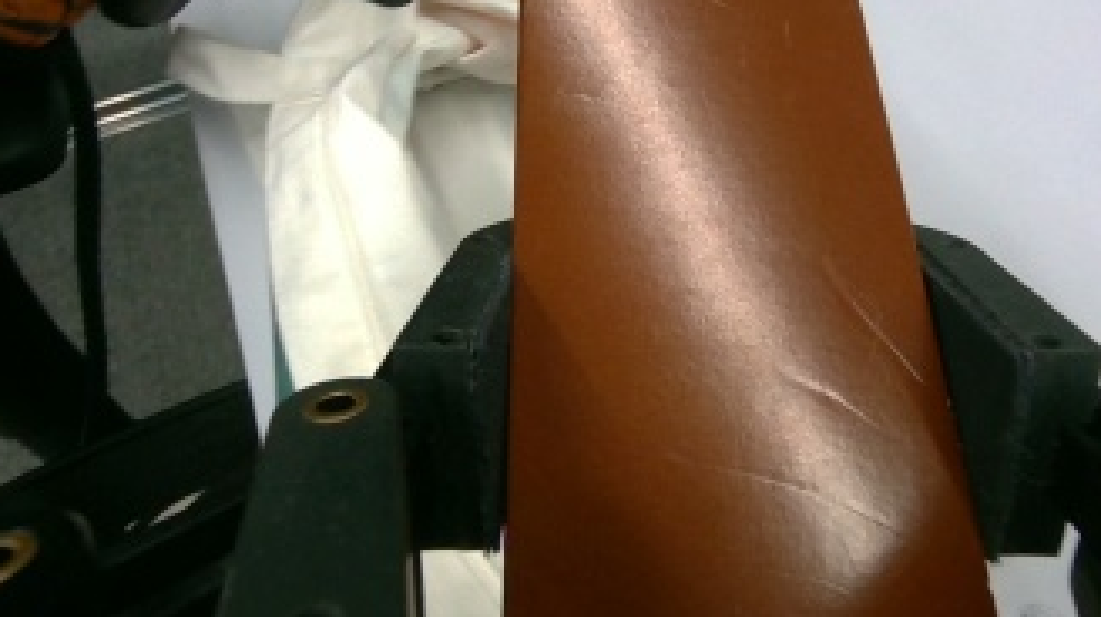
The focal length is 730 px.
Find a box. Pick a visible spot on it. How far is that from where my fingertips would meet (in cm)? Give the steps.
Where the fingertips would meet: pixel (704, 270), depth: about 11.2 cm
Box: pixel (709, 243), depth: about 8.9 cm
Forward = object depth - fingertip depth = 8.9 - 11.2 = -2.3 cm
Right of the fingertips: about -0.1 cm
Down from the fingertips: about -0.5 cm
Total distance = sqrt(forward^2 + right^2 + down^2) = sqrt((-2.3)^2 + (-0.1)^2 + (-0.5)^2) = 2.4 cm
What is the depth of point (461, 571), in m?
0.21
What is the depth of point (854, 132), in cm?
9.7
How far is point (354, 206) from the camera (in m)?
0.25
